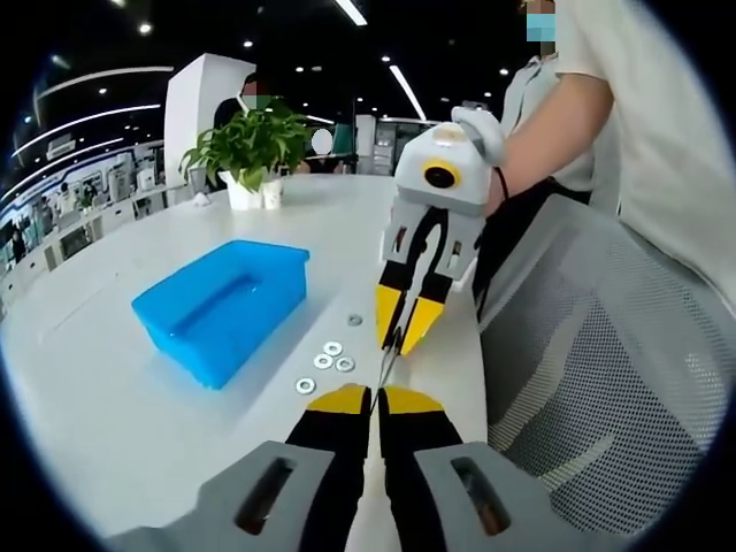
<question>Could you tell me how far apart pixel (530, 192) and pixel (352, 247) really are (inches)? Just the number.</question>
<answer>12.0</answer>
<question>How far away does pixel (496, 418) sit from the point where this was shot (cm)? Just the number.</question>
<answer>20.6</answer>
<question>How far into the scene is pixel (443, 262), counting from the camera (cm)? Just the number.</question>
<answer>18.3</answer>
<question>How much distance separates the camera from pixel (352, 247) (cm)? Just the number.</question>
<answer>39.8</answer>
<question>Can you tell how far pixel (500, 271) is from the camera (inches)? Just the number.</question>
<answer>13.4</answer>
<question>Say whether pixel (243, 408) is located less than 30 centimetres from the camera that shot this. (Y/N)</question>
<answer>Y.</answer>
